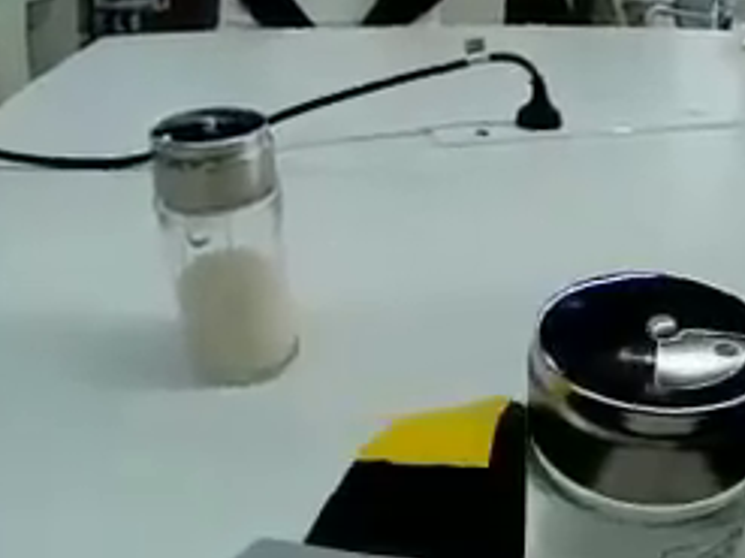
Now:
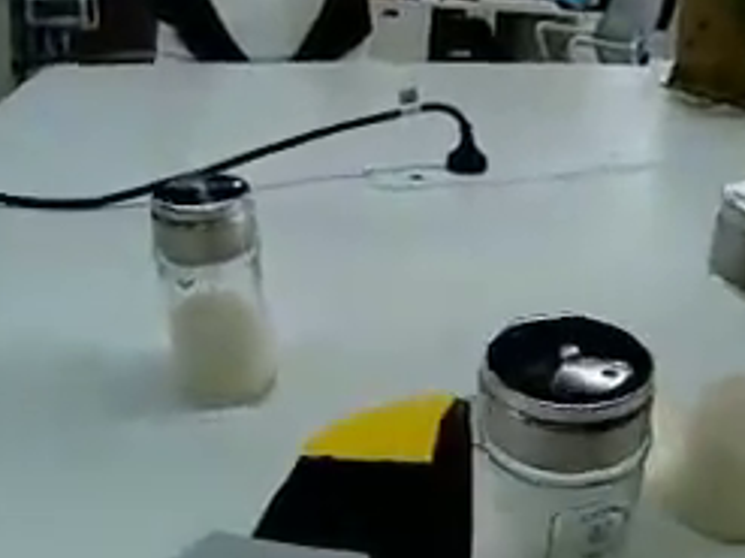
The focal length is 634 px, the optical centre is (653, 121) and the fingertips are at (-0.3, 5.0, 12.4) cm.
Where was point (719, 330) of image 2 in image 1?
out of view
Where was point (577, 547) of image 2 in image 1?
out of view
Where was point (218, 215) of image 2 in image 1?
[227, 152]
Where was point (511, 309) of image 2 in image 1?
[581, 273]
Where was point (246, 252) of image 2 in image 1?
[262, 199]
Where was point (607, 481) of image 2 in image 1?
[710, 507]
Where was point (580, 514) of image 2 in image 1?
[685, 549]
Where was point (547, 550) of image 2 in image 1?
out of view
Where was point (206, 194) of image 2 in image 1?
[214, 129]
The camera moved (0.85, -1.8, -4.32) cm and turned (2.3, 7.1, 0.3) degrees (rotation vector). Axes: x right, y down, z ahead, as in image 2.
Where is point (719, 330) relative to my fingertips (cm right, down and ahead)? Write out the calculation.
Same point in image 1: out of view, so can't triangulate
Estimated depth ≈ 17.7 cm
Right of the camera ≈ 1.9 cm
Down from the camera ≈ 6.1 cm
Offset = (right, down, depth) - fingertips = (1.9, 6.1, 17.7) - (-0.3, 5.0, 12.4) = (2.2, 1.1, 5.3) cm
Would the fingertips close on that exact spot? no
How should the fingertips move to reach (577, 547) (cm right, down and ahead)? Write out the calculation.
Same point in image 1: out of view, so can't triangulate
Estimated depth ≈ 13.7 cm
Right of the camera ≈ -2.0 cm
Down from the camera ≈ 11.1 cm
Offset = (right, down, depth) - fingertips = (-2.0, 11.1, 13.7) - (-0.3, 5.0, 12.4) = (-1.7, 6.1, 1.3) cm
Would the fingertips close on that exact spot? no
